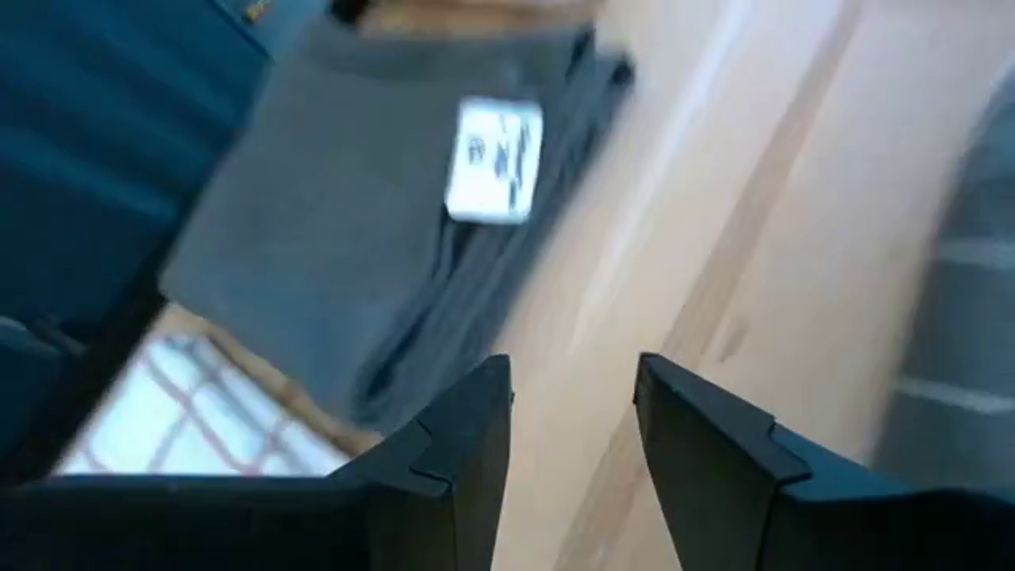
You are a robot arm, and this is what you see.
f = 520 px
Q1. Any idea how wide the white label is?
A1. About 3.6 centimeters.

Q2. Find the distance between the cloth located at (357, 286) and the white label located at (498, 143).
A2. My estimate is 8.8 centimeters.

